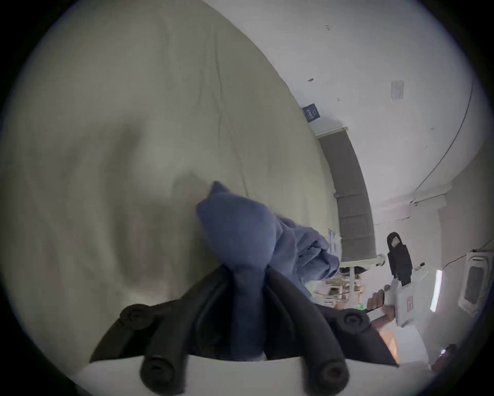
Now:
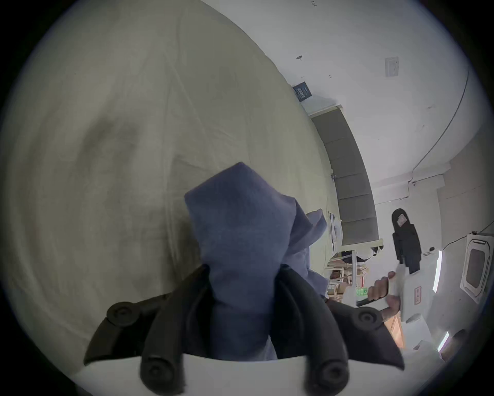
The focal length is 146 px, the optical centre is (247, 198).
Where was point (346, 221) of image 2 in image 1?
[346, 238]
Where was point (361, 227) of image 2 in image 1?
[359, 245]
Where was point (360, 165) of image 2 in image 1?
[361, 186]
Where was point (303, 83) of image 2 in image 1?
[312, 105]
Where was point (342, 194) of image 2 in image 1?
[343, 213]
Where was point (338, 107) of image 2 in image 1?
[344, 129]
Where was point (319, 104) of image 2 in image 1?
[326, 125]
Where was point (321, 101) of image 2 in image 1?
[329, 122]
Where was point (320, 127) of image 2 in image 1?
[326, 148]
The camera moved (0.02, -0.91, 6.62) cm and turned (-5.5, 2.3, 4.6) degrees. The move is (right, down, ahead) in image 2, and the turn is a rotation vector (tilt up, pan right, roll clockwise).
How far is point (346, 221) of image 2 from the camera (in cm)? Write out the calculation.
Match in image 1: (346, 238)
Lens distortion: too large to triangulate
Depth ≈ 86.2 cm
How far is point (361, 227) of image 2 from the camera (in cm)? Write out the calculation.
Match in image 1: (359, 245)
Lens distortion: too large to triangulate
Depth ≈ 79.4 cm
